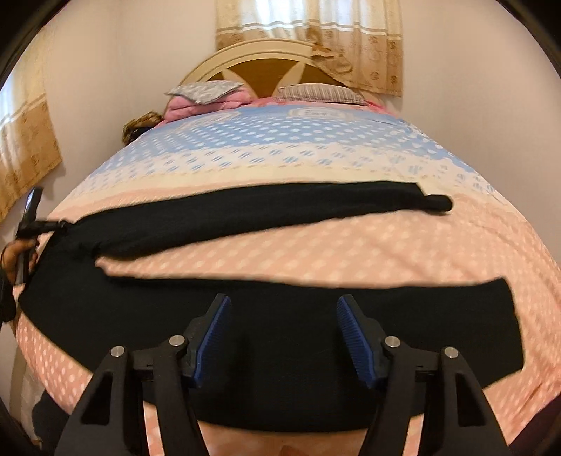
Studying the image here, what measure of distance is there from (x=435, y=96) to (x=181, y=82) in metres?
2.245

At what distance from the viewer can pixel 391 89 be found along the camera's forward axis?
1281 millimetres

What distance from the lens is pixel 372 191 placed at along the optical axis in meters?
0.280

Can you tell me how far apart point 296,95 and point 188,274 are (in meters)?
1.452

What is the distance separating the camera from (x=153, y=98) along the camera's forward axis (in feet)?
4.545

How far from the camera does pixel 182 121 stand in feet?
3.340

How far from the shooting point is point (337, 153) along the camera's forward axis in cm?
48.2

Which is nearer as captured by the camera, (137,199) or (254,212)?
(254,212)

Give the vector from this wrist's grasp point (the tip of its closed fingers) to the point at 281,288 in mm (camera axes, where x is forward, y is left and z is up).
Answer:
(59, 3, -5)

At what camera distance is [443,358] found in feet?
0.184

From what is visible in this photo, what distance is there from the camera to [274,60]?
1223 mm

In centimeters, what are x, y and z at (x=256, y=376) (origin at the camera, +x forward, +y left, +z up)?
(12.7, 1.8, -9.2)

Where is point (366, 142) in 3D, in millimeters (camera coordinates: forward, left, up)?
(556, -247, 291)

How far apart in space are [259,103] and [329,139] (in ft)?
2.975

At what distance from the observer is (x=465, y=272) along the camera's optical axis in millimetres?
179

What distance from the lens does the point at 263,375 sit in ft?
0.419

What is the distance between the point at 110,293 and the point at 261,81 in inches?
68.97

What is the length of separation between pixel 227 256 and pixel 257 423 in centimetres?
16.6

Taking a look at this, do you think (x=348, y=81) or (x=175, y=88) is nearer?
(x=175, y=88)

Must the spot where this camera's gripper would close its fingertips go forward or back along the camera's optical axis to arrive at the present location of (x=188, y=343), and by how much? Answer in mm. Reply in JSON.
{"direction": "back", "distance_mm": 56}

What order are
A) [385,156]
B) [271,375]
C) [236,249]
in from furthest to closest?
[385,156] → [236,249] → [271,375]

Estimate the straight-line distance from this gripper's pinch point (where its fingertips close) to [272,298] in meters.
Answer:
0.054

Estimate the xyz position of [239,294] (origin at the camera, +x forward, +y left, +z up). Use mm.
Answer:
(186, 39, -47)

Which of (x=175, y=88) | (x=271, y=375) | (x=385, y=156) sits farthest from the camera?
(x=175, y=88)

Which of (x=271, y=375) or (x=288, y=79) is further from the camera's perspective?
(x=288, y=79)

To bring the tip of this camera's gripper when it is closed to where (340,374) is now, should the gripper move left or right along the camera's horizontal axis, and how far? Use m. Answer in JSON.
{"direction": "right", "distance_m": 0.038}

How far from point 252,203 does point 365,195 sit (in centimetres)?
15.6
